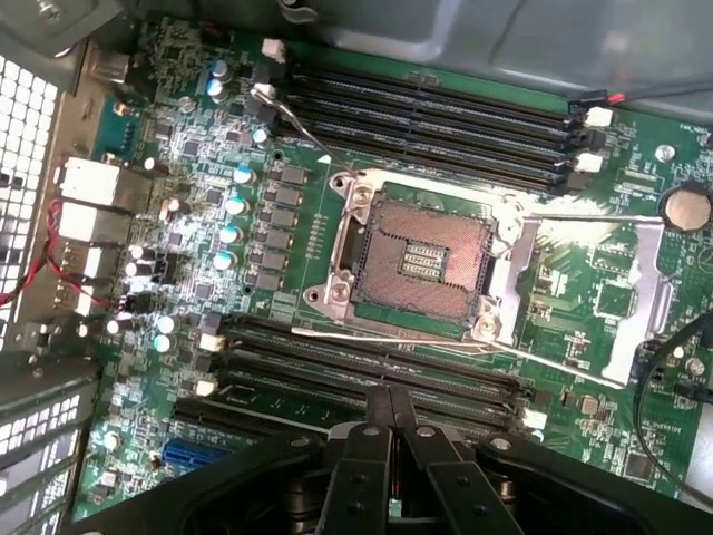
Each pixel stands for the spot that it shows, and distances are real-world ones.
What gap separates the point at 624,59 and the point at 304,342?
0.586 ft

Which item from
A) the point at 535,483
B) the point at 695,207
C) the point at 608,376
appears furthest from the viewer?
the point at 695,207

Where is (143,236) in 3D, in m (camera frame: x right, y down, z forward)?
(-0.106, -0.018, 0.217)

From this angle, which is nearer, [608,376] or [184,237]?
[608,376]

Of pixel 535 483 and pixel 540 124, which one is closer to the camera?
pixel 535 483

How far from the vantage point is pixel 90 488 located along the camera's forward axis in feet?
0.715

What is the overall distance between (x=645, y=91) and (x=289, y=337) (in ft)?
0.631

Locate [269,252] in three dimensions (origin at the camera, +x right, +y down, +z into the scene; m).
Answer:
(-0.041, -0.009, 0.207)

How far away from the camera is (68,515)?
21.8 cm

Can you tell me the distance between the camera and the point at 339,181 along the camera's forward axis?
0.698 ft

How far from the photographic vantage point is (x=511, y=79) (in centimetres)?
20.3

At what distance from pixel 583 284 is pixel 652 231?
0.192 feet

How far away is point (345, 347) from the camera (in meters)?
0.205

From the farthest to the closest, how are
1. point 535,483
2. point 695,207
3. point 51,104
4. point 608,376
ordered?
point 695,207 → point 51,104 → point 608,376 → point 535,483

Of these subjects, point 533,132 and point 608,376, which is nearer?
point 608,376

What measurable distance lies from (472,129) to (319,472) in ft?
0.548

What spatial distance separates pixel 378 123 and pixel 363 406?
134mm

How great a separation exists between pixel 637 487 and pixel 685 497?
0.168 meters

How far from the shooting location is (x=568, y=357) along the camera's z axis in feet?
0.675

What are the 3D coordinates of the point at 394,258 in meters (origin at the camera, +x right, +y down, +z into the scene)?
(0.019, -0.007, 0.207)

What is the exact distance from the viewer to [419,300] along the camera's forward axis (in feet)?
0.679

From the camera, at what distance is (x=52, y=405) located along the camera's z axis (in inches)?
7.34

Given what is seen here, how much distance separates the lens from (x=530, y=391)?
0.191m
